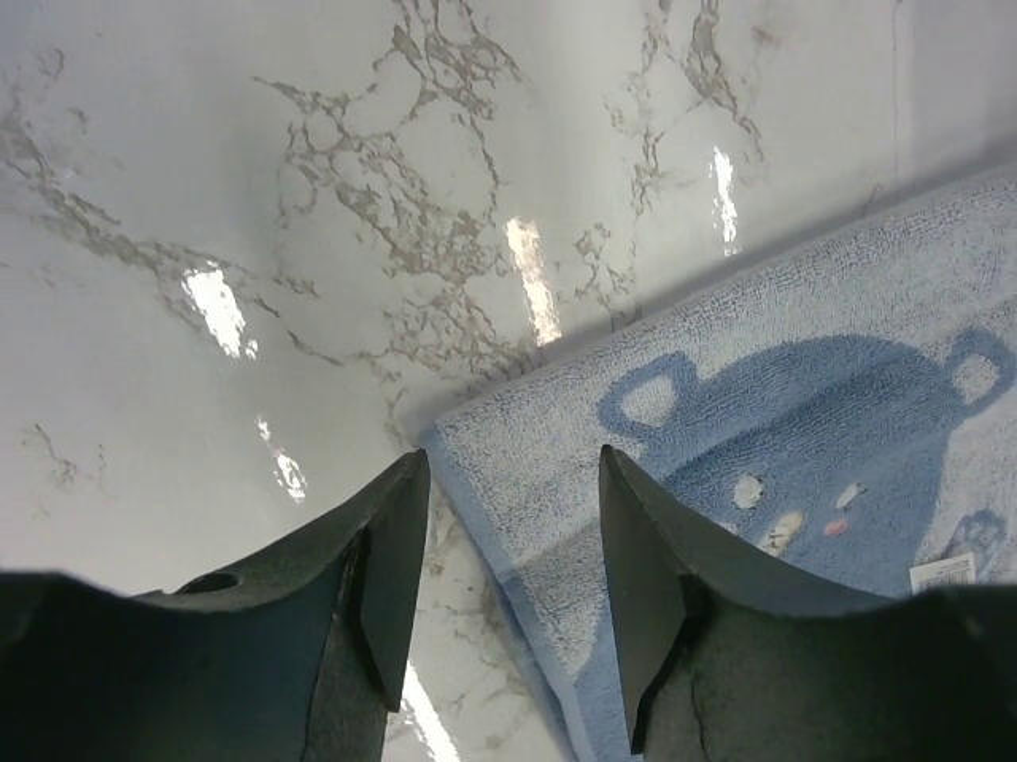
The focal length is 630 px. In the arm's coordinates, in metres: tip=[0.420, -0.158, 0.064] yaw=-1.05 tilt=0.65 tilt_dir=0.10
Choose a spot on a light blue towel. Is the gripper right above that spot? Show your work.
Light blue towel: pixel (823, 400)
Going straight down, the gripper lands at: (466, 401)
Gap right in the image ~ 0.139 m
Gap up in the image ~ -0.014 m
Image right, in the arm's axes = (cos(yaw), sin(yaw)) = (cos(-1.05), sin(-1.05)) = (0.498, -0.867)
Image up, in the arm's axes = (-sin(yaw), cos(yaw)) = (0.867, 0.498)
Move = gap right * image right + gap up * image up = 0.139 * (0.498, -0.867) + (-0.014) * (0.867, 0.498) = (0.057, -0.127) m
Target = tip + move = (0.420, -0.158) + (0.057, -0.127) = (0.477, -0.285) m
Distance to move = sqrt(0.057**2 + (-0.127)**2) = 0.139 m
Lined up (within 0.02 m)? 0.139 >= 0.02, so no
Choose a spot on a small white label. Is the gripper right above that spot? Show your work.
Small white label: pixel (951, 570)
Going straight down, the gripper lands at: (466, 401)
Gap right in the image ~ 0.241 m
Gap up in the image ~ -0.115 m
Image right, in the arm's axes = (cos(yaw), sin(yaw)) = (cos(-1.05), sin(-1.05)) = (0.498, -0.867)
Image up, in the arm's axes = (-sin(yaw), cos(yaw)) = (0.867, 0.498)
Move = gap right * image right + gap up * image up = 0.241 * (0.498, -0.867) + (-0.115) * (0.867, 0.498) = (0.020, -0.266) m
Target = tip + move = (0.420, -0.158) + (0.020, -0.266) = (0.440, -0.424) m
Distance to move = sqrt(0.020**2 + (-0.266)**2) = 0.267 m
Lined up (within 0.02 m)? 0.267 >= 0.02, so no
